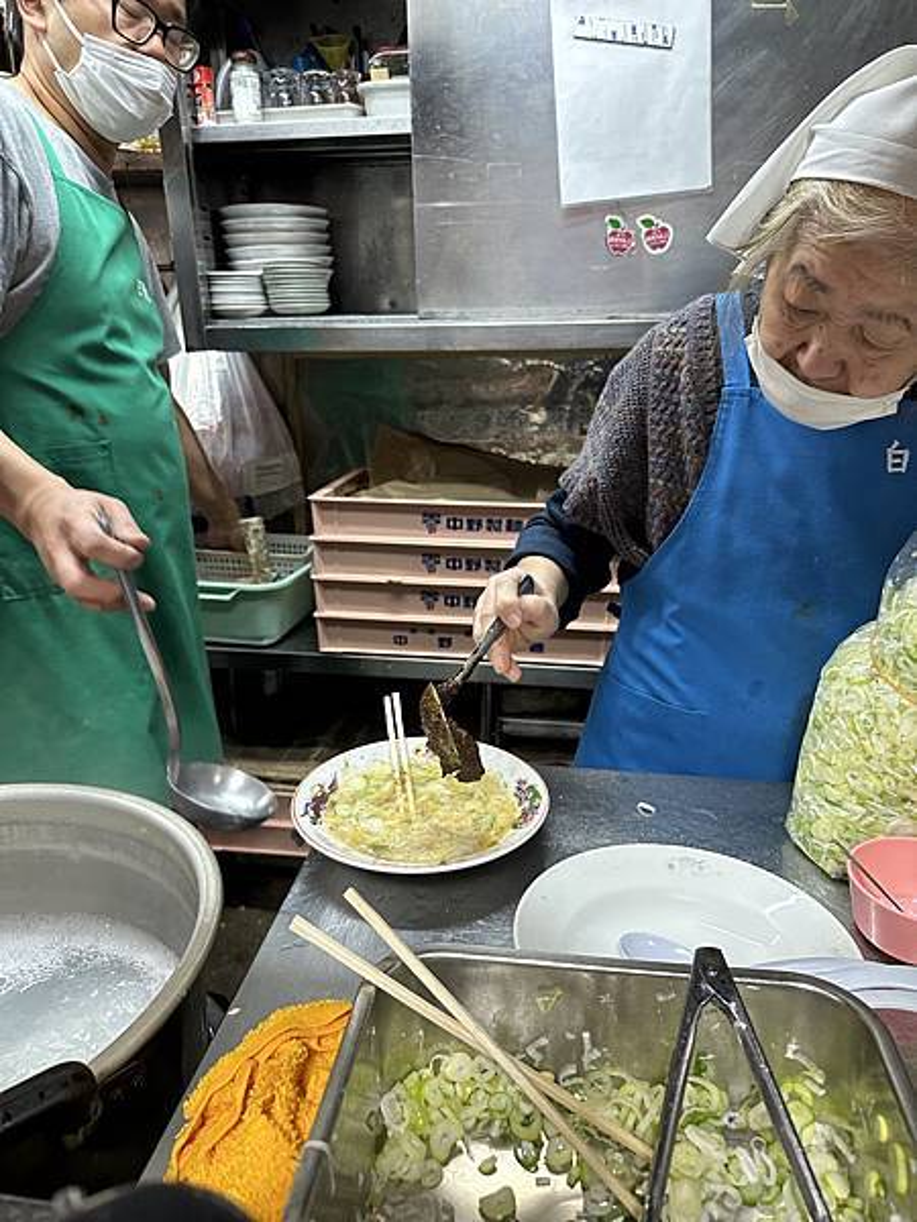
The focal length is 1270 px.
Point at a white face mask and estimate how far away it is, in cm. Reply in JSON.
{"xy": [812, 396], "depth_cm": 108.4}
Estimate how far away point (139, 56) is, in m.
1.334
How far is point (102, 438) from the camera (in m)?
1.352
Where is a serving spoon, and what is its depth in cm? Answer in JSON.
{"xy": [182, 774], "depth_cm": 122.3}
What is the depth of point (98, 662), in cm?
137.4
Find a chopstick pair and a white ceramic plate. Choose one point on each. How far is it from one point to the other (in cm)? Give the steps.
Chopstick pair: at (400, 752), depth ≈ 117.6 cm
White ceramic plate: at (673, 907), depth ≈ 99.9 cm
Difference across the image ≈ 24.5 cm
Depth difference = 117.6 - 99.9 = 17.7 cm
Straight-line distance = sqrt(difference across the image^2 + depth difference^2) = sqrt(24.5^2 + 17.7^2) = 30.2 cm
